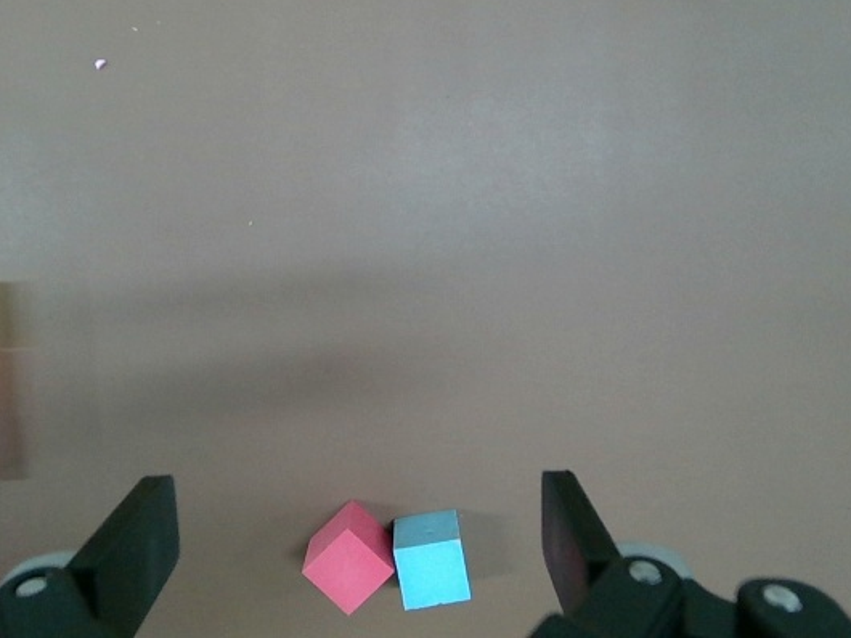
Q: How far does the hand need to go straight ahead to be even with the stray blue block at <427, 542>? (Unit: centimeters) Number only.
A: 37.3
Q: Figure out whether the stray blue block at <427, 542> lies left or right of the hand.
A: right
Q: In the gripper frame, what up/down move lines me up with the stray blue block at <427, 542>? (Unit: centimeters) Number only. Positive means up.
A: -24.6
